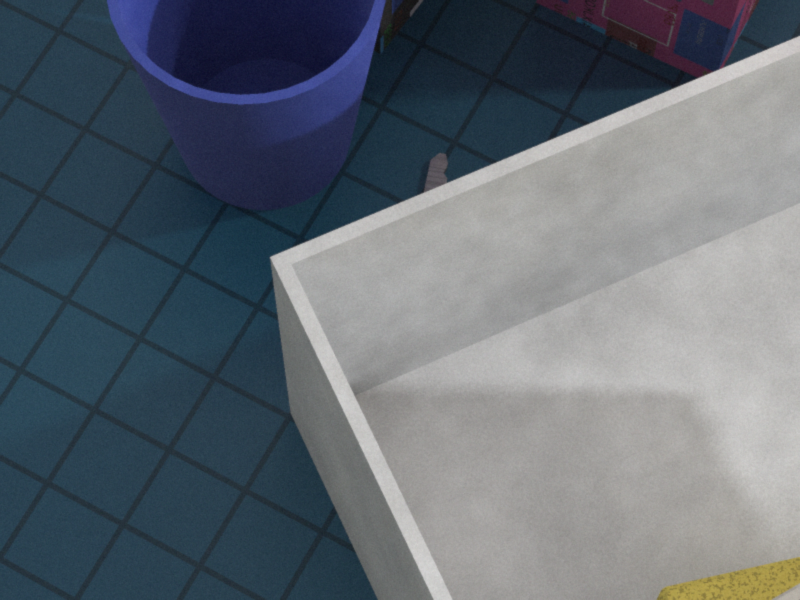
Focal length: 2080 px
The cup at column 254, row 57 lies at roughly 68.0 cm from the camera.
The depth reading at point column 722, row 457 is 63.1 cm.
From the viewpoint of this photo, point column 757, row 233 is 65.9 cm away.
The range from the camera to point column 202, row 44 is 66.1 cm.
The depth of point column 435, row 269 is 57.4 cm.
